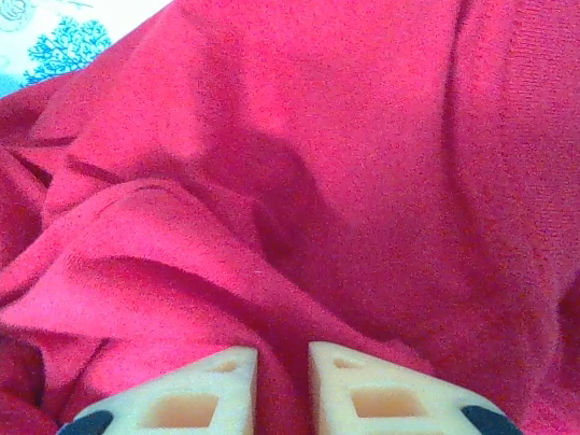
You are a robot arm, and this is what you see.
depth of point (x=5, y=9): 20 centimetres
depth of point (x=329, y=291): 12 centimetres
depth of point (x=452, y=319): 11 centimetres
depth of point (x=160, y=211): 11 centimetres
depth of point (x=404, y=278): 11 centimetres
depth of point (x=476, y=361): 11 centimetres
